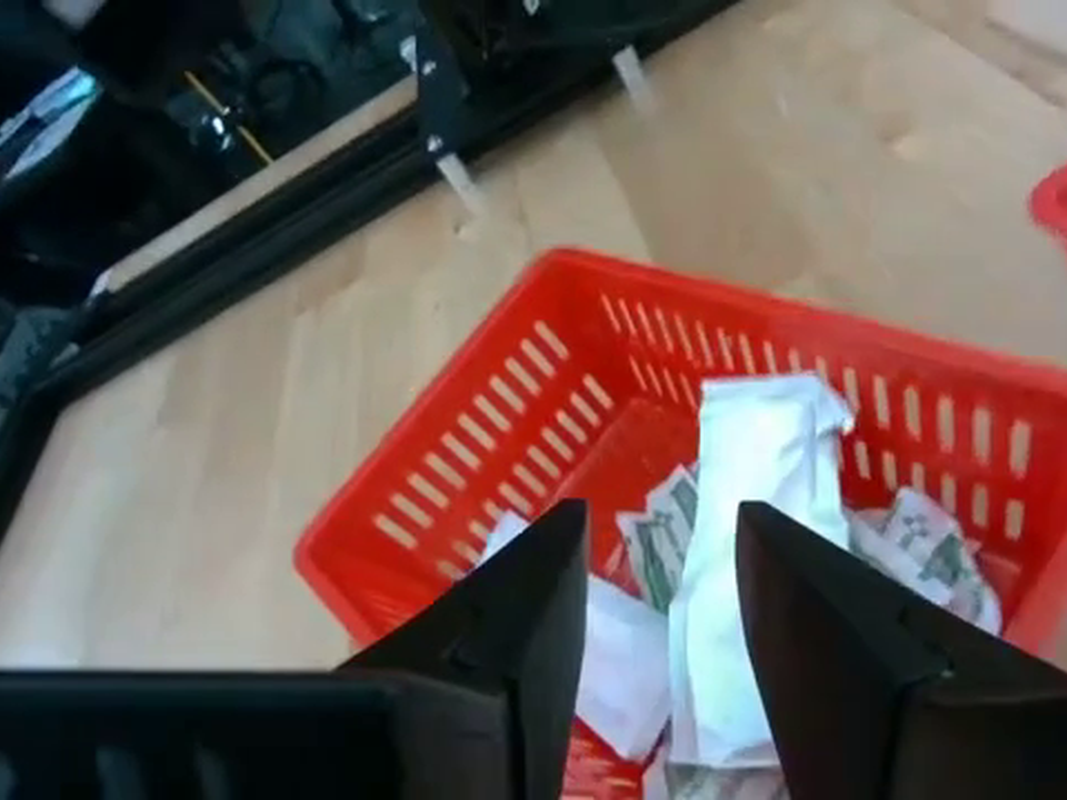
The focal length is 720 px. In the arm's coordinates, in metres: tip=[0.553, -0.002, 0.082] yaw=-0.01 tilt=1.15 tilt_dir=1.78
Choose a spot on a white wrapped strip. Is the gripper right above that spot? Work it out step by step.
White wrapped strip: pixel (719, 612)
Where the gripper would land: (807, 708)
Offset right in the picture: about -0.010 m
Offset up in the picture: about 0.014 m
Picture right, in the arm's axes = (cos(yaw), sin(yaw)) = (cos(-0.01), sin(-0.01)) = (1.000, -0.010)
Picture up, in the arm's axes = (-sin(yaw), cos(yaw)) = (0.010, 1.000)
Move = offset right * picture right + offset up * picture up = -0.010 * (1.000, -0.010) + 0.014 * (0.010, 1.000) = (-0.010, 0.014) m
Goal = tip + move = (0.553, -0.002) + (-0.010, 0.014) = (0.543, 0.012) m
Distance to move = sqrt((-0.010)^2 + 0.014^2) = 0.017 m
Lined up (within 0.02 m)? 0.017 < 0.02, so yes
